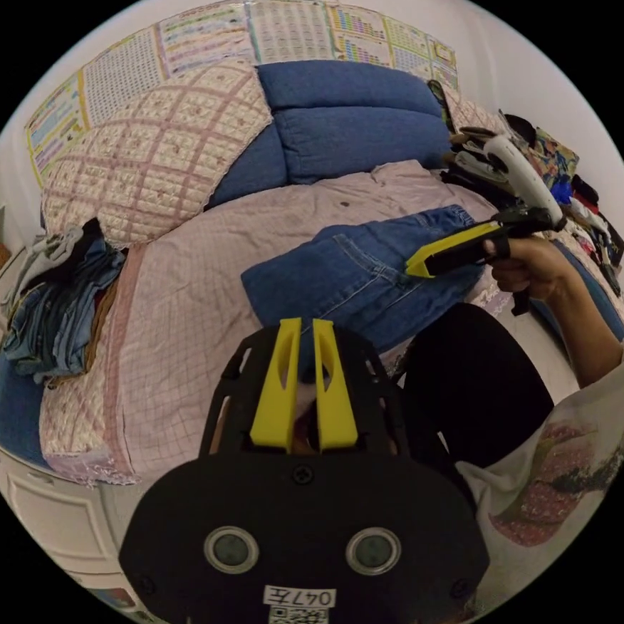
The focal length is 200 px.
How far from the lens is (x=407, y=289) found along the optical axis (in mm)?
602

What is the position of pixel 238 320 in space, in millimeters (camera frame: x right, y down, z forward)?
(-240, 27, 635)

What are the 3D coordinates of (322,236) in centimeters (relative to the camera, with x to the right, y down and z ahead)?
(4.3, -30.8, 79.4)

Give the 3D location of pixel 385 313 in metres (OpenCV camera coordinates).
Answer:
(0.219, 0.001, 0.575)

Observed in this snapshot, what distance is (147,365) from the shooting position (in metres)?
0.553

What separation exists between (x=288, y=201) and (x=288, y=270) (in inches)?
30.09

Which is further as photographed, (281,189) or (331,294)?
(281,189)

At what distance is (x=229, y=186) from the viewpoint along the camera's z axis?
1.215 metres

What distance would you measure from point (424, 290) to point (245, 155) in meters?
1.427

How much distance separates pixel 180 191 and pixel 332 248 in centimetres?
116.9

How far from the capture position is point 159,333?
2.089 ft

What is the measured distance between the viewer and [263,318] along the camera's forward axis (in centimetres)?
61.1

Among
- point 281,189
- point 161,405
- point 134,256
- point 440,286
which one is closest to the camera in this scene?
point 161,405

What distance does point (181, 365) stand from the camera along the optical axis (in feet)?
1.811

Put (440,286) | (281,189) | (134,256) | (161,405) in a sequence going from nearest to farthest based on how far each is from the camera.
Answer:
(161,405) < (440,286) < (134,256) < (281,189)

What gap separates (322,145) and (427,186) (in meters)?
0.900

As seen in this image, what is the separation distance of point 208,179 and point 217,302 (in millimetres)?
1017

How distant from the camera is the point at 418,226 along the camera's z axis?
804 mm

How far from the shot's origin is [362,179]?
1395mm

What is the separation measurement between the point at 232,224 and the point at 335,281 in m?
0.816

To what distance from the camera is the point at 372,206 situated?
1072mm

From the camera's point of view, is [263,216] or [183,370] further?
[263,216]

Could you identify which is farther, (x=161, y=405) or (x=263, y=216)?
(x=263, y=216)
